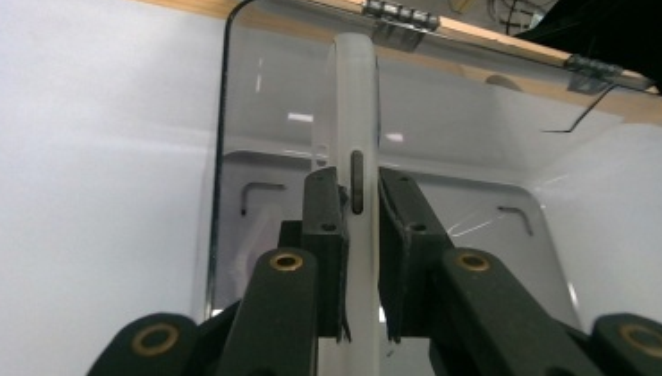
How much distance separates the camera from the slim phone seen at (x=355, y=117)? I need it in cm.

about 8.8 cm

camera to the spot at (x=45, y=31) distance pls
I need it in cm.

about 19.4 cm

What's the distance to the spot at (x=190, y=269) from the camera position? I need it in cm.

about 17.2 cm

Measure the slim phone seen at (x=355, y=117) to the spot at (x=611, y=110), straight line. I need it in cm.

about 18.1 cm

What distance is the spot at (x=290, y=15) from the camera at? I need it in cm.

about 13.2 cm

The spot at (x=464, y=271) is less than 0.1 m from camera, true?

yes

